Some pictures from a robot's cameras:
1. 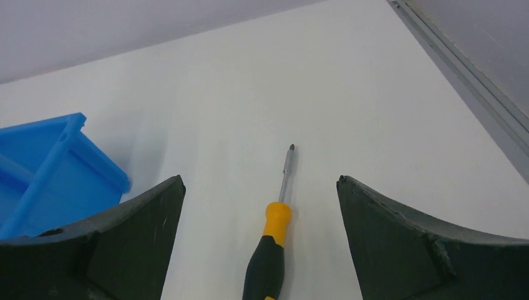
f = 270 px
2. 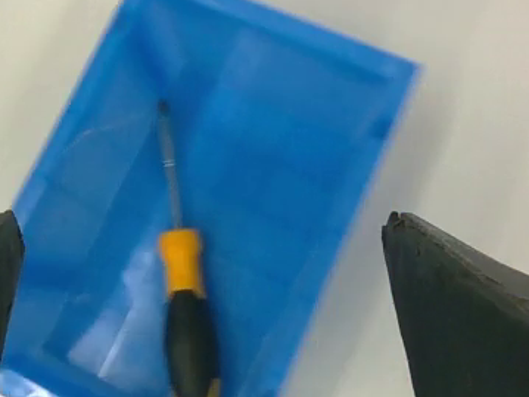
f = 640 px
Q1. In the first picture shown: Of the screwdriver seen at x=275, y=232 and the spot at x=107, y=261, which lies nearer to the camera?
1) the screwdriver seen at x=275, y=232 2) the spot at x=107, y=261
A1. 2

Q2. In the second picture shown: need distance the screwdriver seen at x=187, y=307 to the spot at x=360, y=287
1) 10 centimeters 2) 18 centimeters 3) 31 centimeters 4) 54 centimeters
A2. 1

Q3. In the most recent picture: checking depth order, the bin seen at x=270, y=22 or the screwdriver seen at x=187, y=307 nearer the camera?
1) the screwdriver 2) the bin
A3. 2

